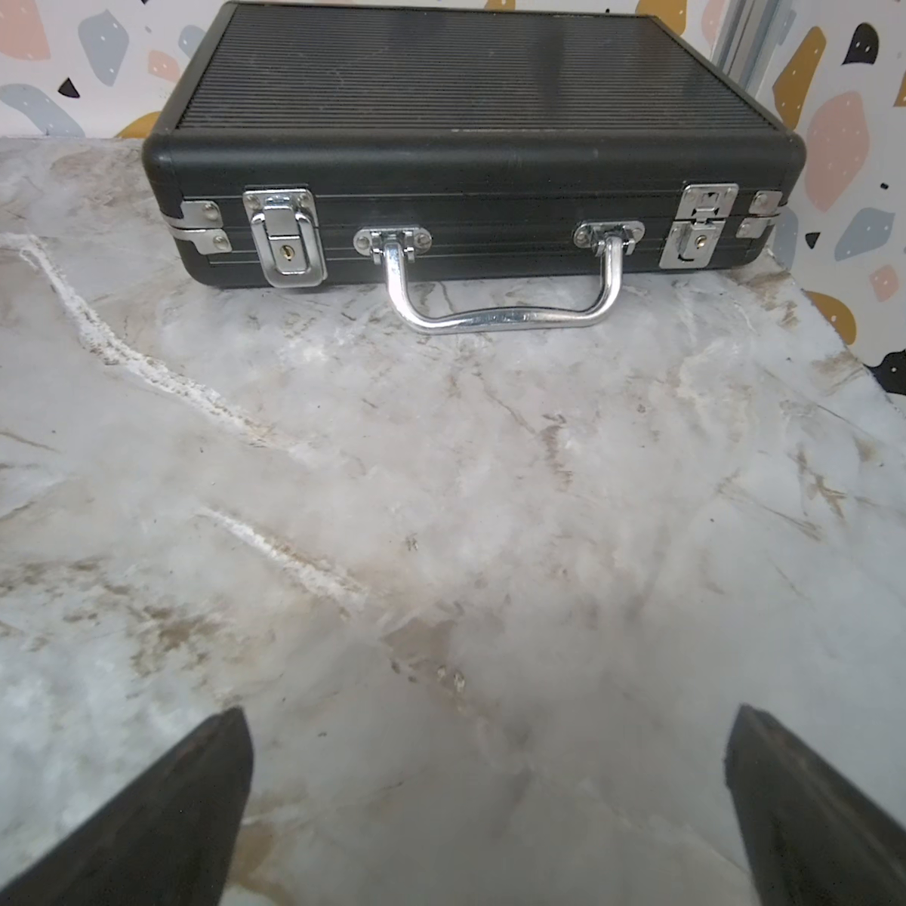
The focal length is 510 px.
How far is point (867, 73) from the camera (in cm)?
30.6
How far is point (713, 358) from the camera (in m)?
0.246
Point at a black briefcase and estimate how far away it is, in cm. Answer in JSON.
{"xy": [466, 95], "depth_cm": 24.7}
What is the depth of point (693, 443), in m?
0.214
